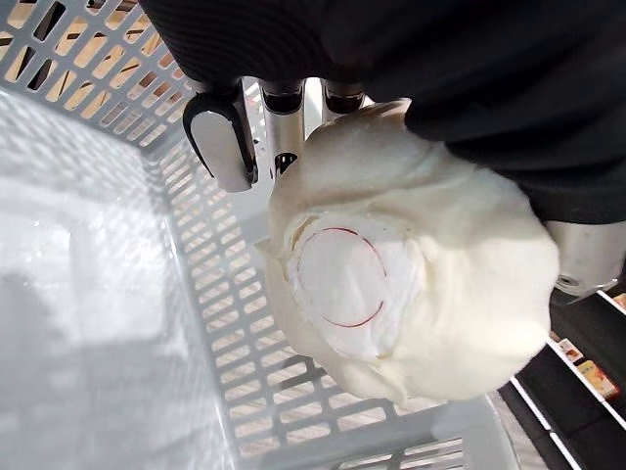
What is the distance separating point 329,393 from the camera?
9.40 inches

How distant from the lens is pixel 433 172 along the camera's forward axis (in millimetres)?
73

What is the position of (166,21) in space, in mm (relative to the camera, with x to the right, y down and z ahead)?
(-34, -50, 66)

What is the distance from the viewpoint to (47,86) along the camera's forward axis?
216 mm

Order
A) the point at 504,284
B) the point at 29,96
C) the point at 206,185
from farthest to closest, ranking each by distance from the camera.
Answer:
1. the point at 206,185
2. the point at 29,96
3. the point at 504,284

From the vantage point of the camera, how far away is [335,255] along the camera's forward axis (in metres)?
0.082

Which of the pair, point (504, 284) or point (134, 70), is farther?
point (134, 70)

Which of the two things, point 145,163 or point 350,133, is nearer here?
point 350,133

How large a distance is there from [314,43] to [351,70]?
1.1 cm

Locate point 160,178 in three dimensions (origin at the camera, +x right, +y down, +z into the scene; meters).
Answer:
(-0.168, -0.068, 0.310)

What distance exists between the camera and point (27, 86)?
0.700 feet

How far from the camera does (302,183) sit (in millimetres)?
91

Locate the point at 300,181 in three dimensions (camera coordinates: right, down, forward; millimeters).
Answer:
(-6, -19, 91)

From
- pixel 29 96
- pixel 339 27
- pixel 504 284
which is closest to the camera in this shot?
pixel 339 27

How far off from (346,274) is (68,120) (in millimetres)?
299

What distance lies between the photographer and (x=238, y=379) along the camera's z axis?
0.875ft

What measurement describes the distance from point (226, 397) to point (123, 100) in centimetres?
27.3

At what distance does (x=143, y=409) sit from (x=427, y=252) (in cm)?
23.6

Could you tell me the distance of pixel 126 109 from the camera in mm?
261

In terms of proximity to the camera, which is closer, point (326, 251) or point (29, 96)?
point (326, 251)

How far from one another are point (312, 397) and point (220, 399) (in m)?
0.089

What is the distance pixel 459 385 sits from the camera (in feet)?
0.262

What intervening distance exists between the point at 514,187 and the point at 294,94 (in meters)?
0.079
